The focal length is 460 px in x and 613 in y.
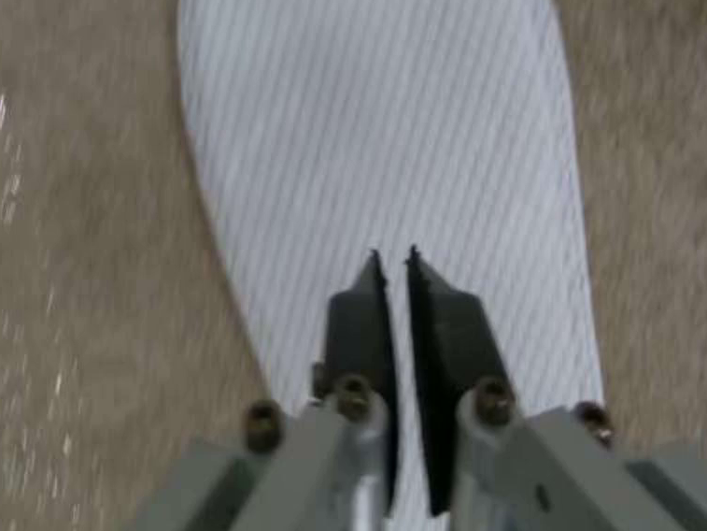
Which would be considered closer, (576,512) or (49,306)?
(576,512)

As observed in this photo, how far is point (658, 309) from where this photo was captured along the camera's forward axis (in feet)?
0.50

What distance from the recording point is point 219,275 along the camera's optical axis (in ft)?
0.48

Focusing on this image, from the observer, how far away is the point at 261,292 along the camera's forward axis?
0.14 m

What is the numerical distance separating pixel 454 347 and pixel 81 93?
0.13 meters

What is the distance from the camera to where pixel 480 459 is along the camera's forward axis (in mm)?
87

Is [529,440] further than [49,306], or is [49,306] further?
[49,306]

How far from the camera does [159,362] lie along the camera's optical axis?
0.15 m

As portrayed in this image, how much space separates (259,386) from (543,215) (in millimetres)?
100

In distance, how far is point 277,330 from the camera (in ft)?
0.47

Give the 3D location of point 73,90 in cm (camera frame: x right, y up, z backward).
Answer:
(-8.6, 4.0, -14.2)

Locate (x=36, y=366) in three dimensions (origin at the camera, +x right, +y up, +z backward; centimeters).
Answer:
(-10.1, -2.4, -14.5)

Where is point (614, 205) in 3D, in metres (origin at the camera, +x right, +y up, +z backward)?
(0.088, 0.015, -0.152)

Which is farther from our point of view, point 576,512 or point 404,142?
point 404,142

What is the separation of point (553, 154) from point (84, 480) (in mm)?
168

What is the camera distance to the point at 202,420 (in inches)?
5.85

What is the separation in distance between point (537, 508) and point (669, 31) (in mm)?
137

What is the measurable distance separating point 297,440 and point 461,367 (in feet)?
0.13

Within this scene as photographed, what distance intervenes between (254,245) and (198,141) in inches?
1.15

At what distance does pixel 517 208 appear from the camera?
0.14 m

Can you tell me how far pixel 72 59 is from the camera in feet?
0.47
